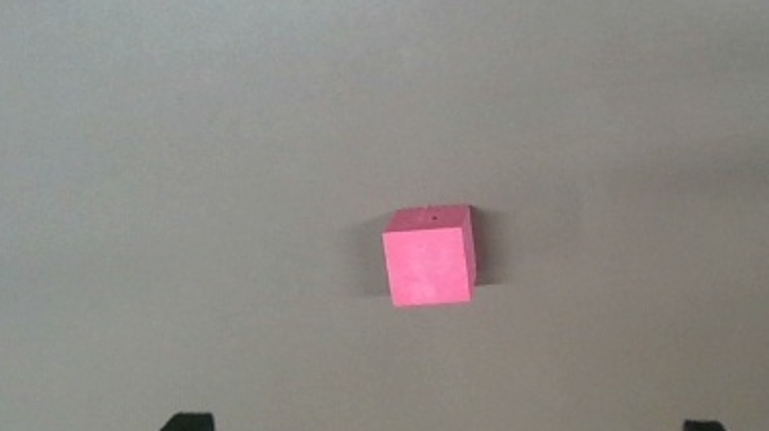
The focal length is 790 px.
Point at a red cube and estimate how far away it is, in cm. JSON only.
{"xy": [428, 257], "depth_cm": 58.6}
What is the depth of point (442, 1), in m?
0.600
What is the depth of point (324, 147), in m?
0.630
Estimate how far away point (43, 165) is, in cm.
64.4
